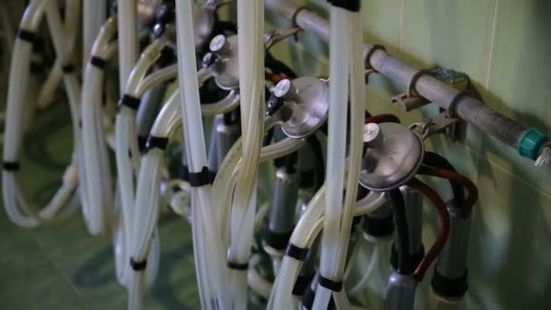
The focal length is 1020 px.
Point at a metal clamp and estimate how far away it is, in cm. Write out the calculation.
Pixel: (434, 125)
Opposite edges: (411, 130), (458, 118)
Span in pixels = √((458 − 411)² + (130 − 118)²) = 49 px
True span ≈ 7.7 cm
Depth = focal length × true span / span in pixels = 1020 × 7.7 / 49 = 160.3 cm
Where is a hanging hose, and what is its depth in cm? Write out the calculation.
Pixel: (95, 136)
Opposite edges: (95, 234), (108, 20)
Span in pixels = √((108 − 95)² + (234 − 20)²) = 214 px
True span ≈ 46.7 cm
Depth = focal length × true span / span in pixels = 1020 × 46.7 / 214 = 222.6 cm
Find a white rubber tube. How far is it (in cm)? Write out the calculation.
Pixel: (131, 152)
Opposite edges: (124, 281), (146, 47)
Span in pixels = √((146 − 124)² + (281 − 47)²) = 235 px
True span ≈ 47.4 cm
Depth = focal length × true span / span in pixels = 1020 × 47.4 / 235 = 205.7 cm
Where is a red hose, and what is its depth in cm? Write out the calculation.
Pixel: (440, 231)
Opposite edges: (420, 281), (431, 188)
Span in pixels = √((431 − 420)² + (281 − 188)²) = 94 px
True span ≈ 14.6 cm
Depth = focal length × true span / span in pixels = 1020 × 14.6 / 94 = 158.4 cm
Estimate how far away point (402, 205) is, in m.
1.57
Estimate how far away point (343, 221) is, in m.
1.56
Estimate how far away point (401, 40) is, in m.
1.76
